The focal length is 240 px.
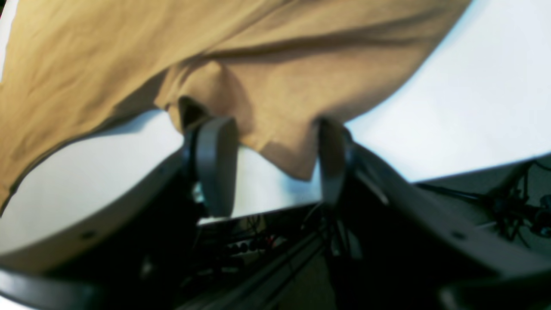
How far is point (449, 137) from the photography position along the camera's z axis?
0.104 meters

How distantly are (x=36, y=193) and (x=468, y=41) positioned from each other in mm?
403

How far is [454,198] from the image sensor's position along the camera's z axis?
2.143 feet

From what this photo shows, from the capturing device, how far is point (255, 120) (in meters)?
0.144

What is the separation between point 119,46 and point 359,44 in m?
0.208

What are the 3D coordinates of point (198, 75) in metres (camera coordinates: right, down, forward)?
(-0.048, -0.050, 0.146)

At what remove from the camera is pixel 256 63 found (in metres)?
0.147

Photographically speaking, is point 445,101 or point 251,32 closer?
point 445,101

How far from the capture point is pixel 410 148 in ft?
0.359

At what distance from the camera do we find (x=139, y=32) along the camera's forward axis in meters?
0.201

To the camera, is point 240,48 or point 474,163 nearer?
point 474,163

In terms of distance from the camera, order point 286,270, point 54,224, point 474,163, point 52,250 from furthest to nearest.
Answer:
point 286,270, point 54,224, point 474,163, point 52,250

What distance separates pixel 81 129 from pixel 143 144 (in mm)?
89

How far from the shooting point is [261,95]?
0.145 m

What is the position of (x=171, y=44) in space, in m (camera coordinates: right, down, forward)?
(-0.081, -0.086, 0.183)

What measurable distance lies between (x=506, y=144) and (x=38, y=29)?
45.4 cm

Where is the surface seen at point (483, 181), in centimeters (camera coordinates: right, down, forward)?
(55.9, 7.1, 62.9)

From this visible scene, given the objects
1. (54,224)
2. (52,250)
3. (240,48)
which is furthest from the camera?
(54,224)

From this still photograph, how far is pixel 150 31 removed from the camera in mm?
196

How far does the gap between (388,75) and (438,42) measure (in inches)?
0.98

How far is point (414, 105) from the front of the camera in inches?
4.36

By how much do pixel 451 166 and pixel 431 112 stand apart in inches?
1.01

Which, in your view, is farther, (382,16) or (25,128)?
(25,128)
